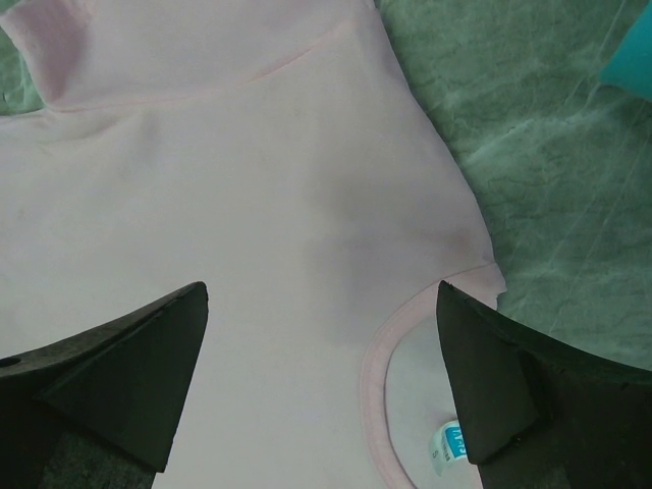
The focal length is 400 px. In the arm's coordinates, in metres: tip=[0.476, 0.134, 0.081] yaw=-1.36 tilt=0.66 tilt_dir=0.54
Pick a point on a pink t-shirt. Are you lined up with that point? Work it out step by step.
Pink t-shirt: at (242, 147)
Going straight down, the gripper lands at: (355, 247)
Error right in the picture ≈ -0.060 m
Error up in the picture ≈ 0.052 m
Picture right, in the arm's axes = (cos(yaw), sin(yaw)) = (cos(-1.36), sin(-1.36)) = (0.209, -0.978)
Picture up, in the arm's axes = (-sin(yaw), cos(yaw)) = (0.978, 0.209)
Move = error right × picture right + error up × picture up = -0.060 × (0.209, -0.978) + 0.052 × (0.978, 0.209) = (0.038, 0.070) m
Target = tip + move = (0.476, 0.134) + (0.038, 0.070) = (0.514, 0.204) m
Length of the move = √(0.038² + 0.070²) = 0.080 m
Lined up (within 0.02 m)? 0.080 ≥ 0.02, so no
